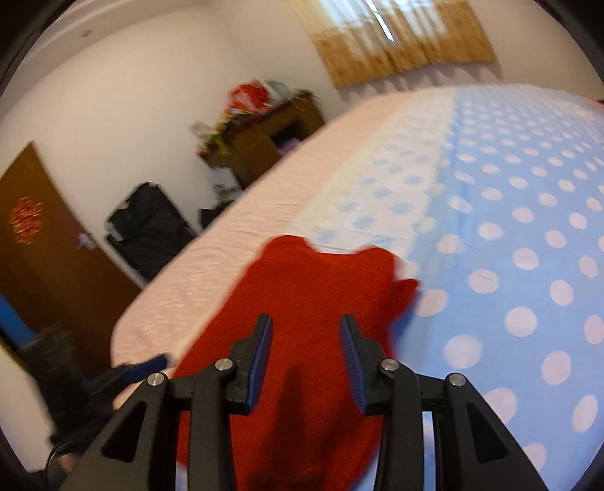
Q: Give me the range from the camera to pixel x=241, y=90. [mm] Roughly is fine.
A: 1719 mm.
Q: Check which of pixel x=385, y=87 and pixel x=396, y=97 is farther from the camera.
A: Pixel x=385, y=87.
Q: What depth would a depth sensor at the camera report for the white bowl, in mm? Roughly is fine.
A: Not in the image.
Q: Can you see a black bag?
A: Yes.
